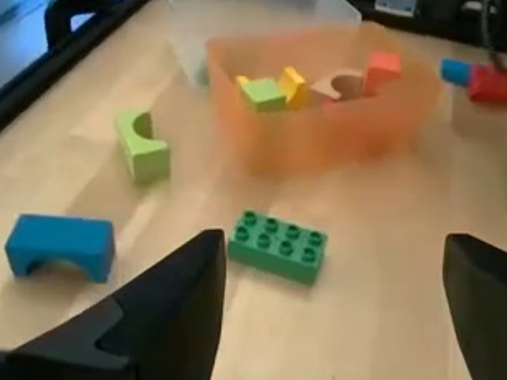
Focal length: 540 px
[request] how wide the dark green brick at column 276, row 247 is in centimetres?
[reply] I'd say 3.7 cm.
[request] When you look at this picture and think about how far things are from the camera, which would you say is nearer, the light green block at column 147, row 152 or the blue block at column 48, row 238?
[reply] Going with the blue block.
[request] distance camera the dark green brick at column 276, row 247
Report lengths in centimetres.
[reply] About 36.6 cm from the camera.
